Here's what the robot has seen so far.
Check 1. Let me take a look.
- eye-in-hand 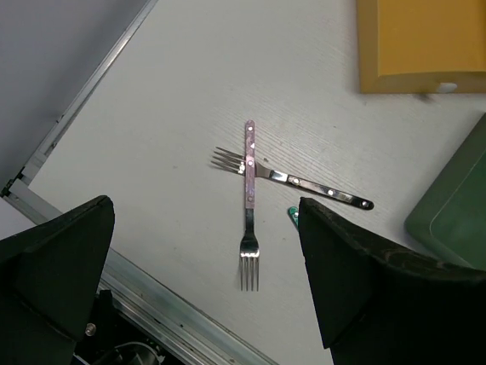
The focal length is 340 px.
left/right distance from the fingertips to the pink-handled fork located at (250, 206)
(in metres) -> 0.048 m to the right.
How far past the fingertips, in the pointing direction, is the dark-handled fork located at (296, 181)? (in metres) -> 0.178 m.
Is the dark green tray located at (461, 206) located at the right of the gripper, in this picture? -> Yes.
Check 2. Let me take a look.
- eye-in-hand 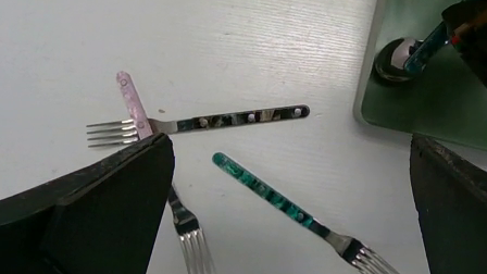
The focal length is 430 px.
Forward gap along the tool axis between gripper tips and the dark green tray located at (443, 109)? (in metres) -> 0.185 m.
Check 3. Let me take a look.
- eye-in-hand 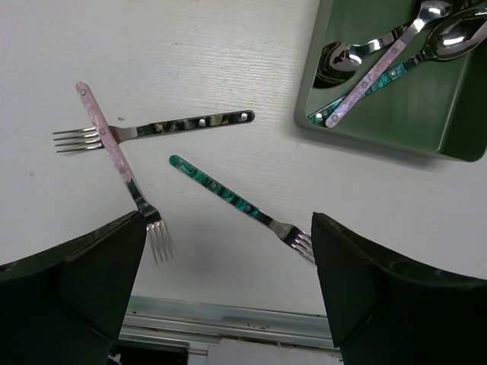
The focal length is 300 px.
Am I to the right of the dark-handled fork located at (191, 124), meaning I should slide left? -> Yes.
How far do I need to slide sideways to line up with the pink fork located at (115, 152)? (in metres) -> 0.131 m to the left.
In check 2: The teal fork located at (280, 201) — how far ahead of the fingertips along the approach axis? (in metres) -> 0.104 m.
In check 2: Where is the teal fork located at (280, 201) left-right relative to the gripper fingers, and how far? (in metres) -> 0.019 m to the left.
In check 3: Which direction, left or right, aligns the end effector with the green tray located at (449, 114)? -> Right.
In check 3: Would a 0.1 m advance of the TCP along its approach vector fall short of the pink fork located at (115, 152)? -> Yes.
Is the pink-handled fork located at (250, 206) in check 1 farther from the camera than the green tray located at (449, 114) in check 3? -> Yes.
